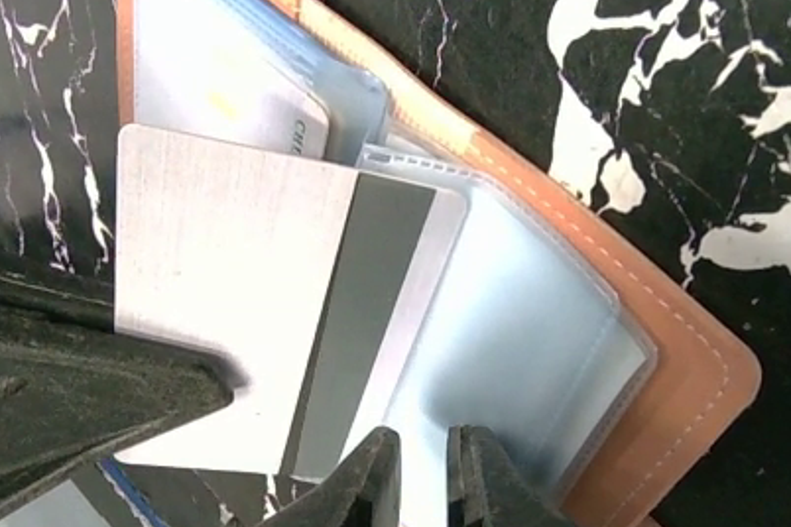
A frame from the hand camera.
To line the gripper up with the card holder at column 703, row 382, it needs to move four centimetres right.
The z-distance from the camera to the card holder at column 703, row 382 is eleven centimetres.
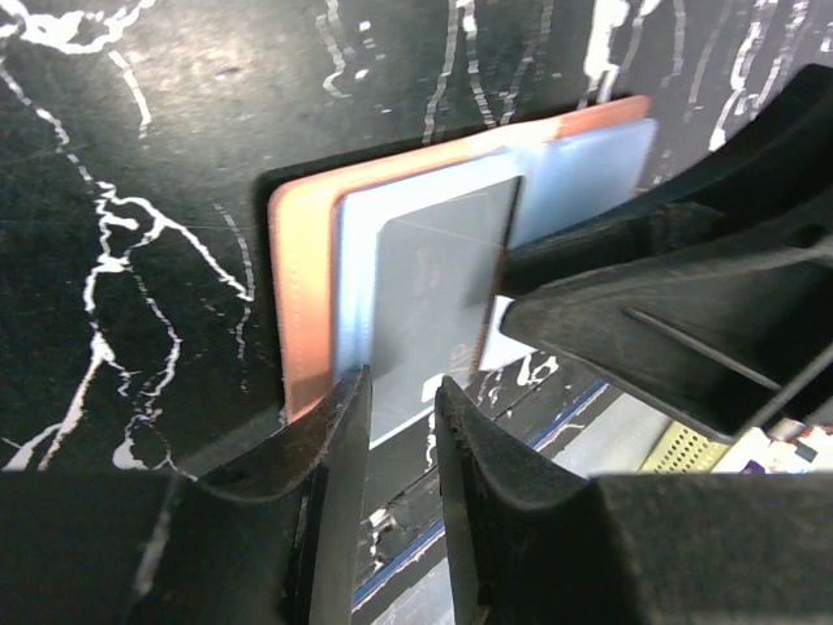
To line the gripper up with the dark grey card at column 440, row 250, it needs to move one centimetre right.
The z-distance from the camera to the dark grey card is fourteen centimetres.
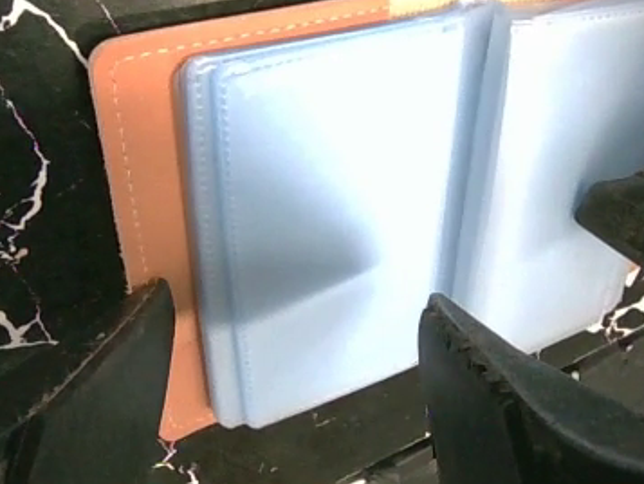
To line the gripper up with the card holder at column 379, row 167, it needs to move two centimetres right.
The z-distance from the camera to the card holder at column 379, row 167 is fifteen centimetres.
